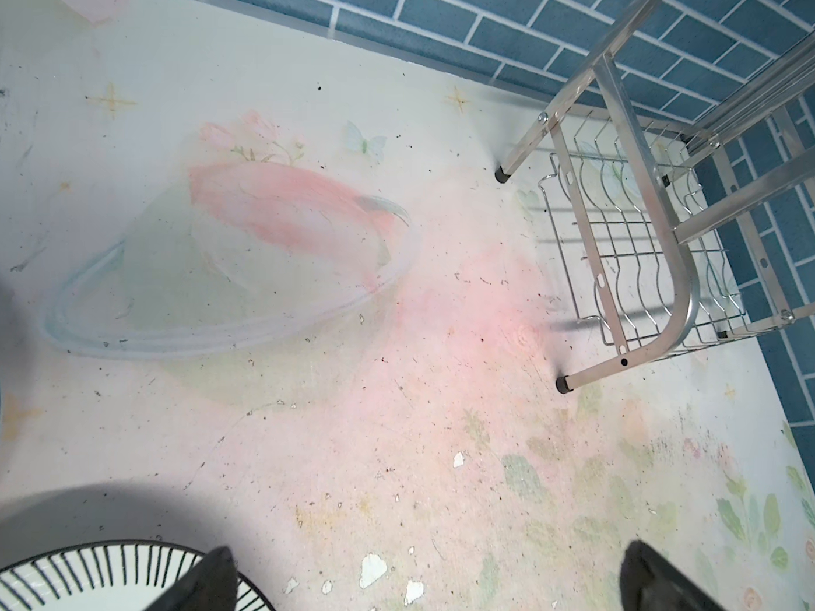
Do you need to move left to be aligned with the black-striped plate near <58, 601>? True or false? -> True.
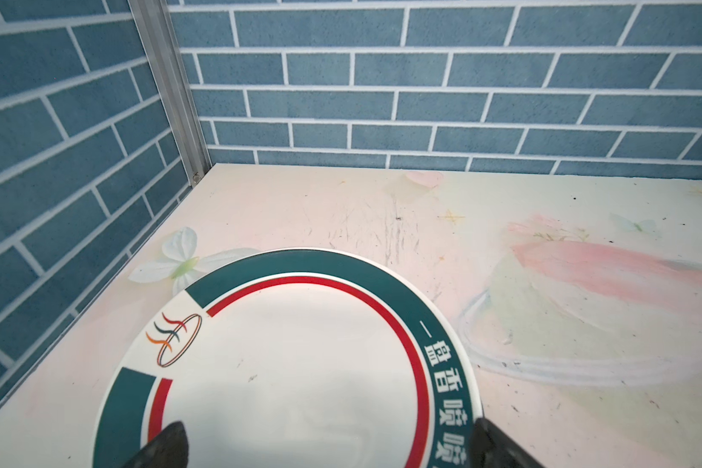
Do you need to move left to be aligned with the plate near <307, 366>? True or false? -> True.
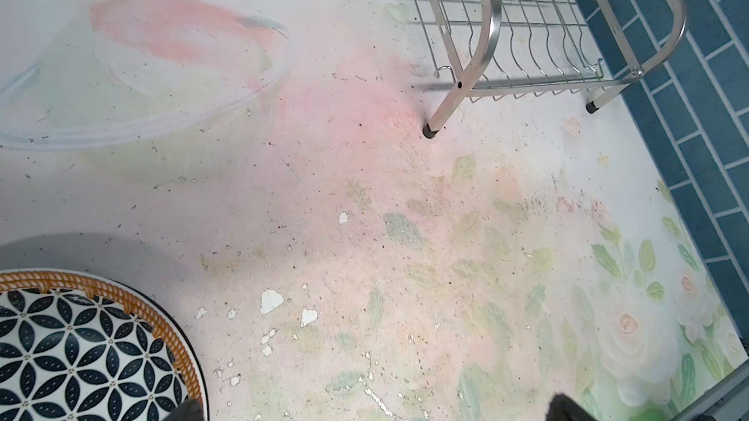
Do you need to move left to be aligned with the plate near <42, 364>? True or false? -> True.
